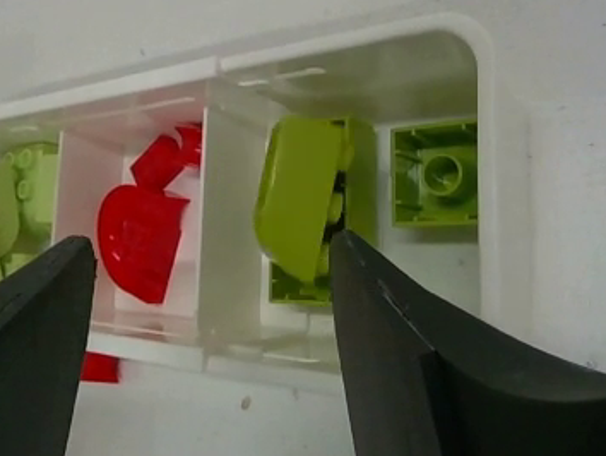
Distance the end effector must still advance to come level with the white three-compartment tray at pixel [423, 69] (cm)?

6.5 cm.

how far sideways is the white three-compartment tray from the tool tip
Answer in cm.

6.1 cm to the right.

